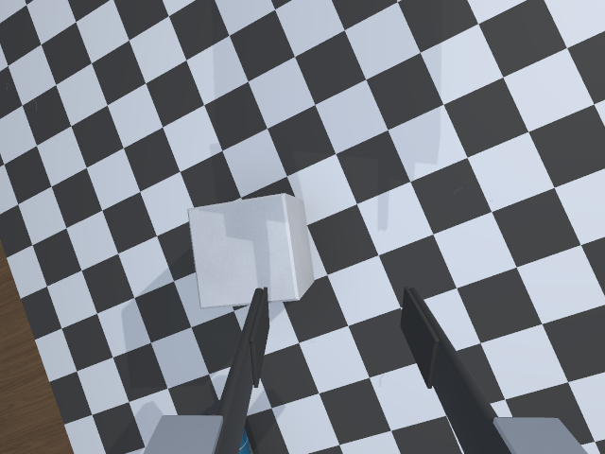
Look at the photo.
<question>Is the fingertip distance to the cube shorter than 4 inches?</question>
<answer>Yes.</answer>
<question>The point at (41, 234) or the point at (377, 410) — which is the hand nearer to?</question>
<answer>The point at (377, 410).</answer>
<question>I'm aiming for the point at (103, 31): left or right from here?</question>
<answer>Left.</answer>
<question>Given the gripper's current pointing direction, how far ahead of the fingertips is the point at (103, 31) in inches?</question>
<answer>5.0 inches.</answer>
